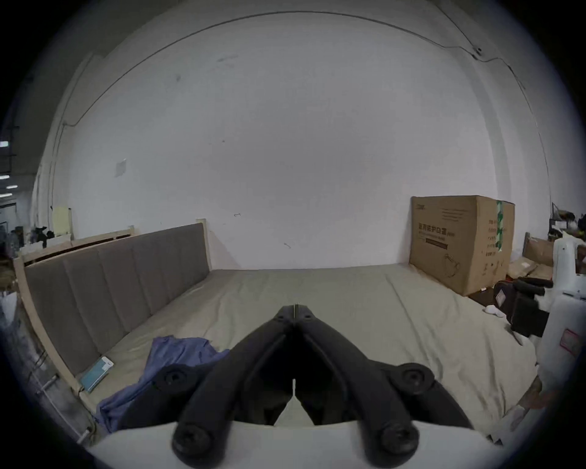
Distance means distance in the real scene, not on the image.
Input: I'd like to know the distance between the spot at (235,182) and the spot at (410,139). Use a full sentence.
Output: The distance of the spot at (235,182) from the spot at (410,139) is about 51.9 in.
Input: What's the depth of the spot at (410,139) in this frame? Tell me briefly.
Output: The depth of the spot at (410,139) is 38.3 in.
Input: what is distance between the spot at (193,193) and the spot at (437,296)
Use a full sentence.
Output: The vector from the spot at (193,193) to the spot at (437,296) has a length of 64.0 in.
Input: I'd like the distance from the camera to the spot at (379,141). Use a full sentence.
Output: Looking through the camera, the spot at (379,141) is about 39.5 in away.
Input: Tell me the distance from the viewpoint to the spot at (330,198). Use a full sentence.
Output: The z-distance from the camera to the spot at (330,198) is 43.0 in.
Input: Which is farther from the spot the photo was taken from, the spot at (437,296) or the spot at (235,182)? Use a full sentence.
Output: Between the spot at (437,296) and the spot at (235,182), the greater distance from the camera belongs to the spot at (235,182).
